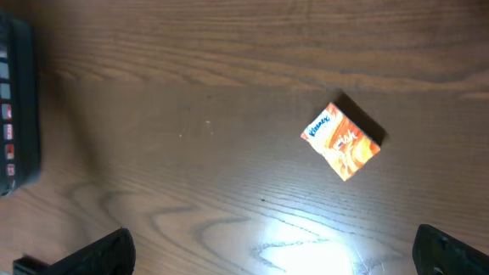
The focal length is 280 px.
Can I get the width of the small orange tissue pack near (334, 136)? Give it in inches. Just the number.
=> 1.9
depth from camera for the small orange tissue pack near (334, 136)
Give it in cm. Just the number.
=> 29.5
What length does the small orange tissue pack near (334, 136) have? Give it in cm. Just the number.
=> 7.0
